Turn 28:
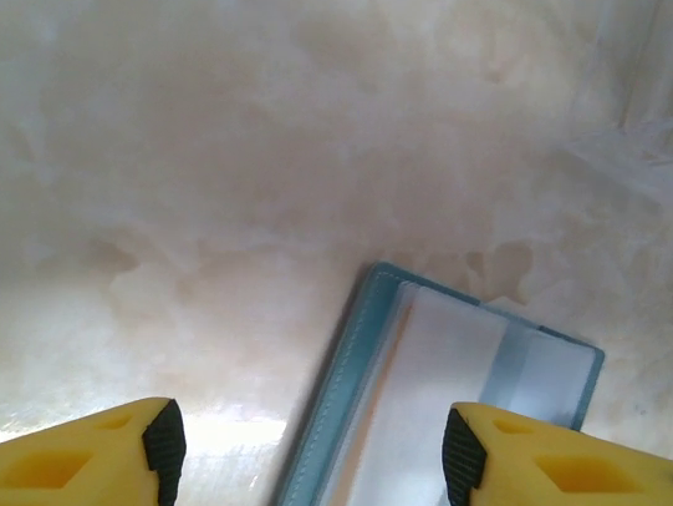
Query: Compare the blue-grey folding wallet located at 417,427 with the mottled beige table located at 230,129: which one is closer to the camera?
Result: the mottled beige table
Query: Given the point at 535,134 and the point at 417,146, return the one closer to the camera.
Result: the point at 417,146
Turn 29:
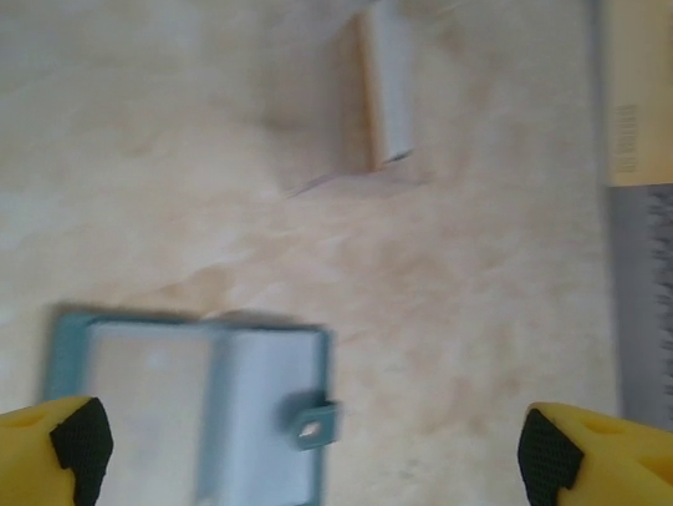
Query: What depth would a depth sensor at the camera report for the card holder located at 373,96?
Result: 0.253m
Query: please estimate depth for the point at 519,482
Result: 0.456m
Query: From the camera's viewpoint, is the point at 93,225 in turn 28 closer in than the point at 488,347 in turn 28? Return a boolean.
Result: true
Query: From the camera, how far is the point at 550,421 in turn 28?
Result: 0.227m
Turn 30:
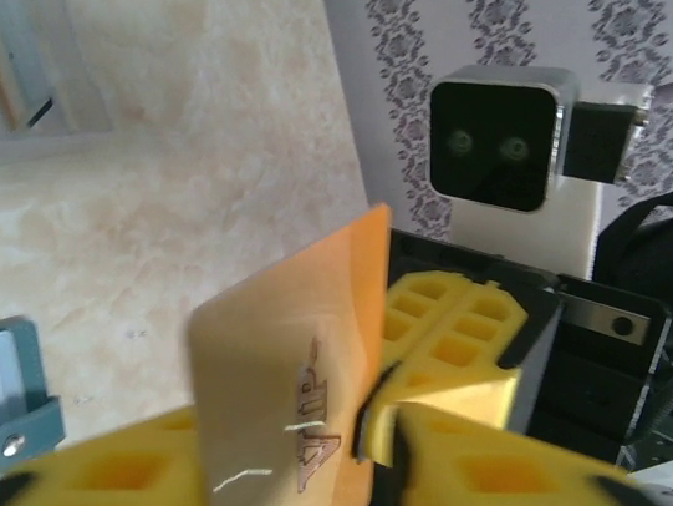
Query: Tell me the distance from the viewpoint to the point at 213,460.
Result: 0.067m
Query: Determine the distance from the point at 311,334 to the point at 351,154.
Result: 0.601m
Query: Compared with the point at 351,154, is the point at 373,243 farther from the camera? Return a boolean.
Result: false
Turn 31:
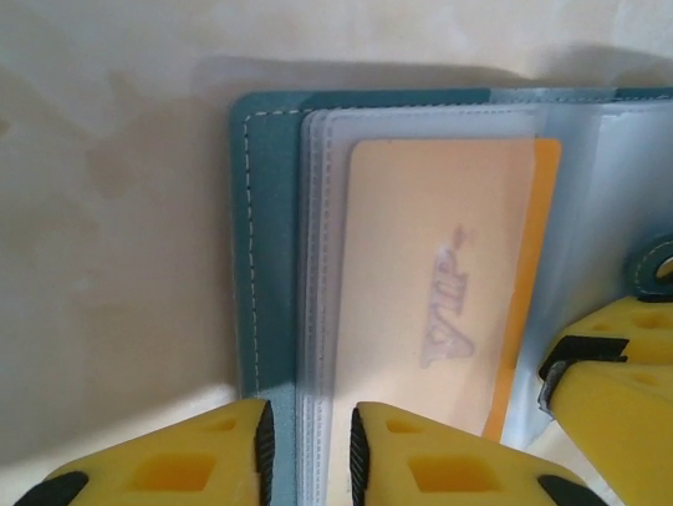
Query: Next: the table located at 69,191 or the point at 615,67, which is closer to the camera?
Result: the table located at 69,191
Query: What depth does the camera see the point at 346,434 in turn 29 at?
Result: 0.313m
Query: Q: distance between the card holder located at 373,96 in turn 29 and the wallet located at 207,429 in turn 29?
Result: 0.187m
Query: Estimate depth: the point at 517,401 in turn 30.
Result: 0.125m
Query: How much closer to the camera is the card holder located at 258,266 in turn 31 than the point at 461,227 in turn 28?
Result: 0.095m
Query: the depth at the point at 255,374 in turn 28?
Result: 0.153m
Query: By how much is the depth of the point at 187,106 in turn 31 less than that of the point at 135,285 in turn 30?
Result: 0.235m
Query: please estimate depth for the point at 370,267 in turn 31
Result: 0.097m
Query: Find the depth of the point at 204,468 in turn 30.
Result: 0.067m
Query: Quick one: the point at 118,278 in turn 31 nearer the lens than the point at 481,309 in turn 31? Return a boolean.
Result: true
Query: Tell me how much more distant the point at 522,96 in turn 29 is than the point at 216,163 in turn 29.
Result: 0.258m
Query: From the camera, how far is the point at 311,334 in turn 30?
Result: 0.081m
